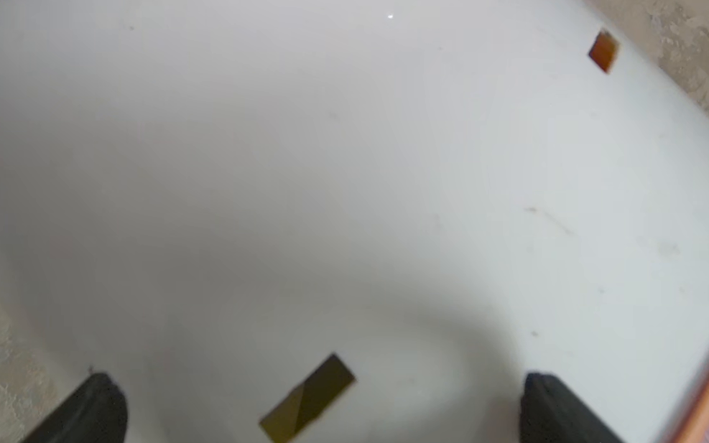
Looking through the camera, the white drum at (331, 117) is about 4.2 inches away.
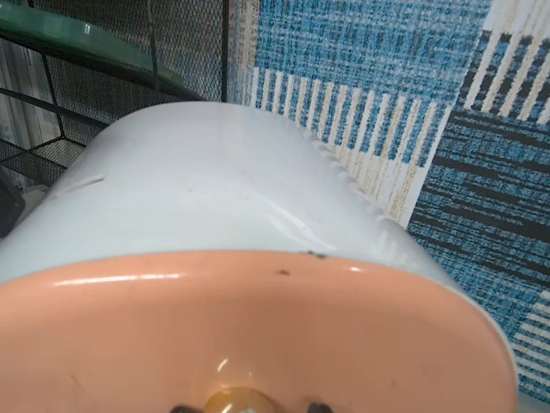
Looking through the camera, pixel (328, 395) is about 3.6 inches away.
